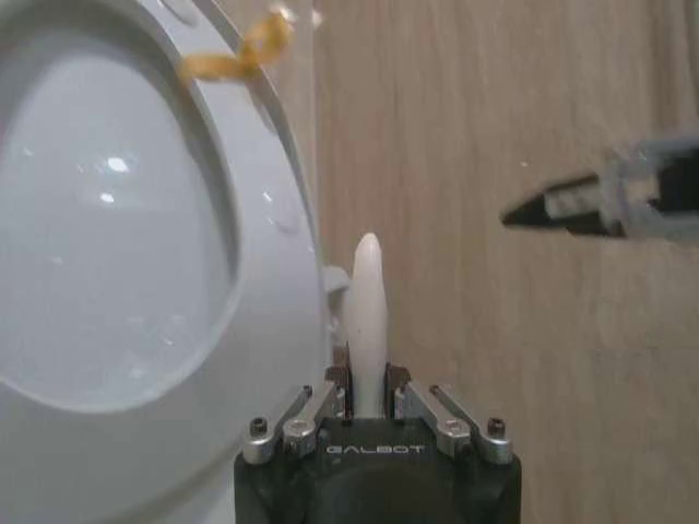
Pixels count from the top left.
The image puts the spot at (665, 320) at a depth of 40 centimetres.
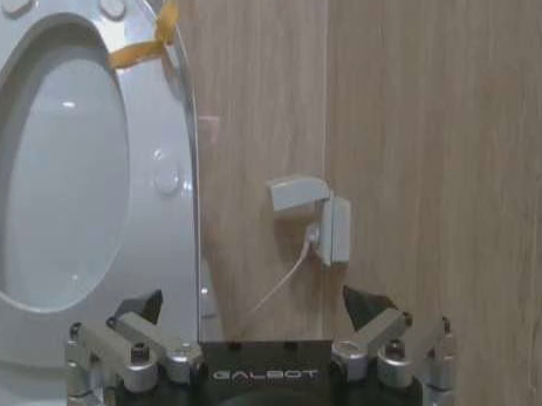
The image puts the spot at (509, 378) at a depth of 39 centimetres.
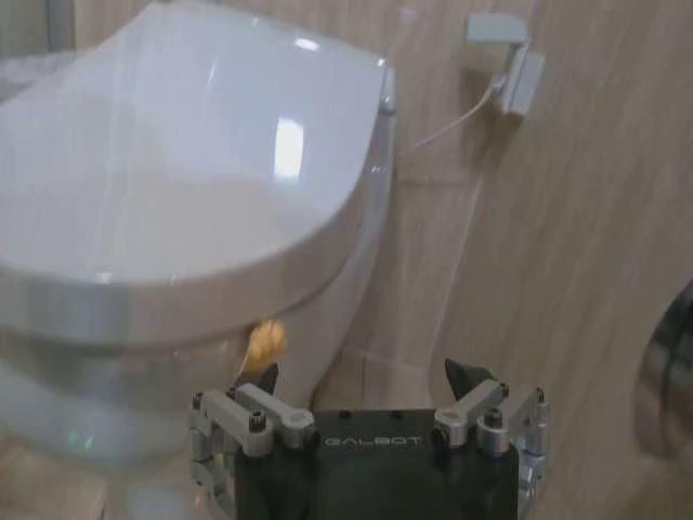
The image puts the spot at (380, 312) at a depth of 88 centimetres.
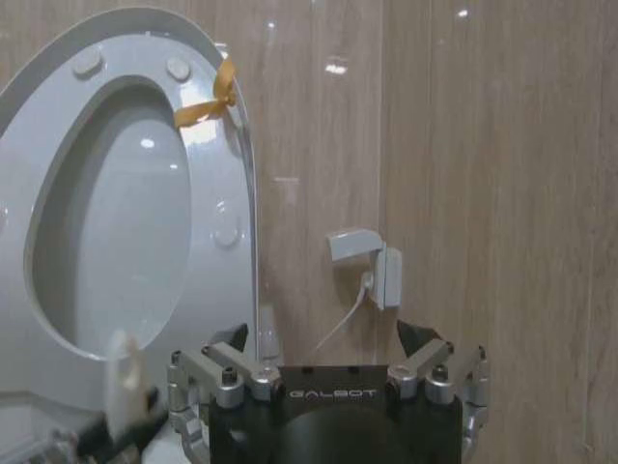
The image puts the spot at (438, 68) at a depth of 55 centimetres.
